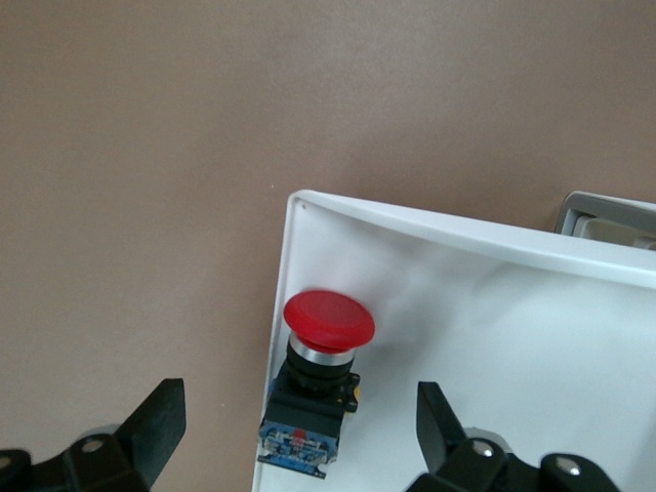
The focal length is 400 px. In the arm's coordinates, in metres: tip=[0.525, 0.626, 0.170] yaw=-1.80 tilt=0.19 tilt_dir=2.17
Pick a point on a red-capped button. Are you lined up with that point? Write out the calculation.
Red-capped button: at (326, 320)
Where the gripper would land: (304, 391)
Offset right in the picture ≈ 0.009 m
Offset up in the picture ≈ 0.031 m
Picture right, in the arm's axes = (cos(yaw), sin(yaw)) = (cos(-1.80), sin(-1.80)) = (-0.227, -0.974)
Picture up, in the arm's axes = (-sin(yaw), cos(yaw)) = (0.974, -0.227)
Move = offset right · picture right + offset up · picture up = 0.009 · (-0.227, -0.974) + 0.031 · (0.974, -0.227) = (0.028, -0.016) m
Target = tip + move = (0.525, 0.626) + (0.028, -0.016) = (0.553, 0.610) m
Length of the move = √(0.028² + (-0.016)²) = 0.032 m
Lined up (within 0.02 m)? 0.032 ≥ 0.02, so no
